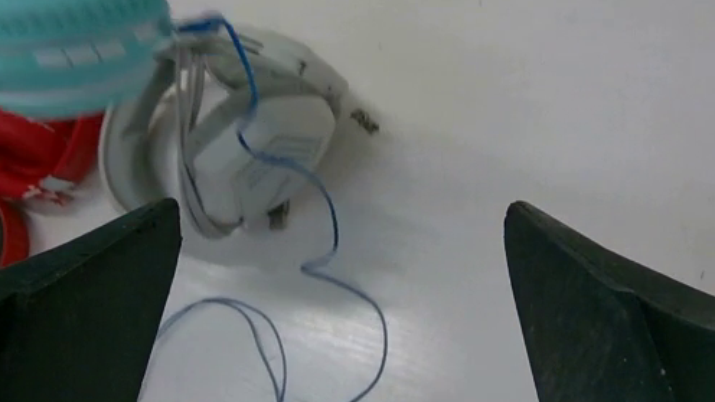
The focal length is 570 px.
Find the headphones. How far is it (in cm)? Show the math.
Pixel: (228, 188)
Edge pixels: (188, 217), (251, 30)
Size in pixels = √((251 - 188)² + (217 - 30)²) = 197 px
Physical size ≈ 14.1 cm
Depth = focal length · physical size / size in pixels = 570 · 14.1 / 197 = 40.8 cm
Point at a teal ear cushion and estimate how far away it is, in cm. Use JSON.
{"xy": [71, 29], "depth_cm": 20.3}
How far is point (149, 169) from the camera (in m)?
0.476
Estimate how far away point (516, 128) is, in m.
0.435
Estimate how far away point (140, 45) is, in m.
0.224
